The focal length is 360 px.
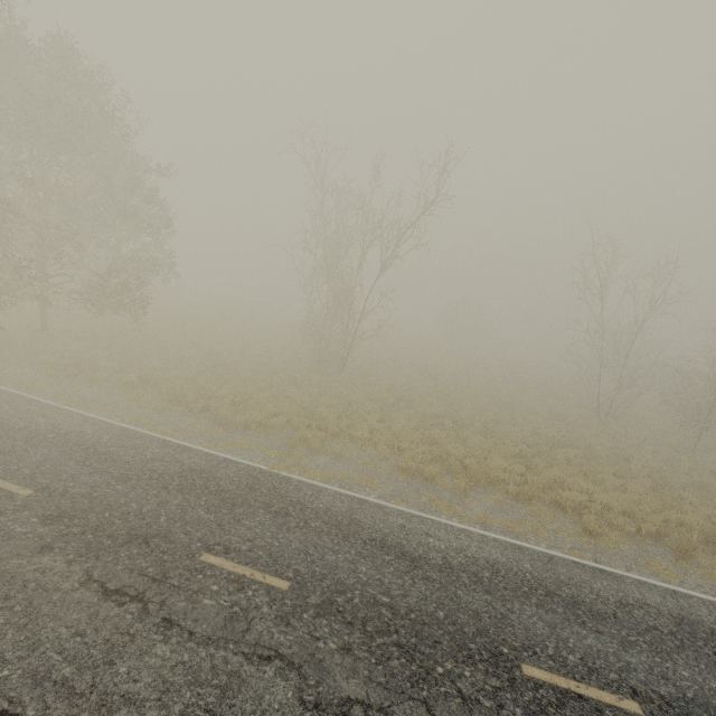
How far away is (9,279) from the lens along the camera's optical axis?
15180 millimetres

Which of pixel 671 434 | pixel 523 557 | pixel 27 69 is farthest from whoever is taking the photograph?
pixel 671 434

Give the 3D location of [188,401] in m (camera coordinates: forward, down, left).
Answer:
(13.96, 1.68, 6.61)

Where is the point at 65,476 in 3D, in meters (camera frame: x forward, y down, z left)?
(8.26, 2.72, 6.75)

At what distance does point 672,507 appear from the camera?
13.3 m

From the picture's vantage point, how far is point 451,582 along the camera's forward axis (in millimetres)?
7344

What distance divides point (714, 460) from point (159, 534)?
87.8 feet

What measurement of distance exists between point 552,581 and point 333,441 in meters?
7.67

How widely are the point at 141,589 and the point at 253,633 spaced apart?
80.6 inches

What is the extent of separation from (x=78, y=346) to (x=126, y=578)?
15135 mm

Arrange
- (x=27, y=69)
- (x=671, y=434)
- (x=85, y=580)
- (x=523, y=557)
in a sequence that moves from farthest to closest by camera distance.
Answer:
(x=671, y=434)
(x=27, y=69)
(x=523, y=557)
(x=85, y=580)

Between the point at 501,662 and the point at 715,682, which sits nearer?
the point at 501,662

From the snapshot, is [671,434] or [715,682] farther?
[671,434]

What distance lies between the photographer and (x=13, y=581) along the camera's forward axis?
18.6 feet

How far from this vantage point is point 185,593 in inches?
236

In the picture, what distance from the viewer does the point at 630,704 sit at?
558cm

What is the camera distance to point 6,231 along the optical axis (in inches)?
623

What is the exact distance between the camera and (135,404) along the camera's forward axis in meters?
13.0

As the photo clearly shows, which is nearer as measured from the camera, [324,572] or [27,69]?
[324,572]

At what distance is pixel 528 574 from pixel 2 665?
360 inches

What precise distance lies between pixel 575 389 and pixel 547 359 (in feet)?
67.7
